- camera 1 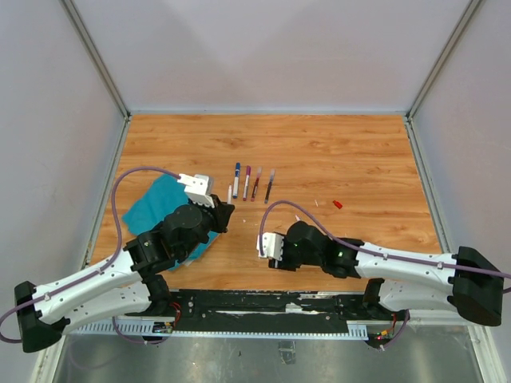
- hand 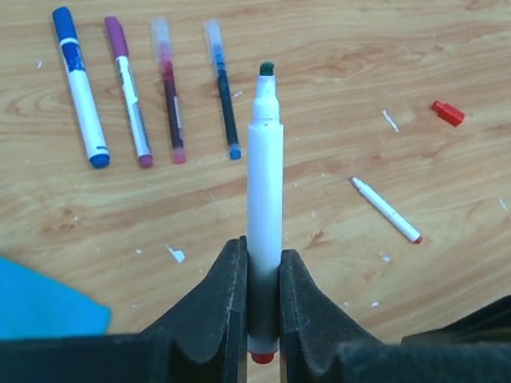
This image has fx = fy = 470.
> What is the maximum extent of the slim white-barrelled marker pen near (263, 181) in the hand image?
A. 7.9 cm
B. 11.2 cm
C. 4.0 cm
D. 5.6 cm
A
